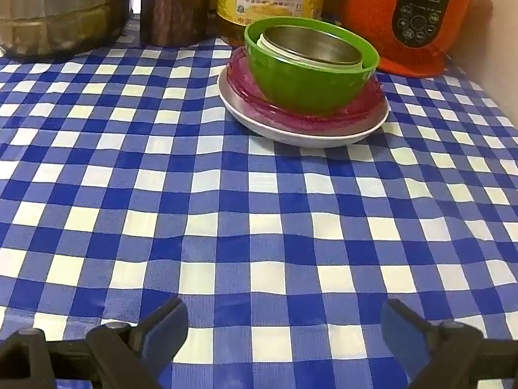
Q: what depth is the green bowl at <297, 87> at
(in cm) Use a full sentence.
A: The camera sees the green bowl at <297, 87> at a depth of 38.3 centimeters.
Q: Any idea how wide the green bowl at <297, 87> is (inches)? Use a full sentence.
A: The green bowl at <297, 87> is approximately 5.0 inches in width.
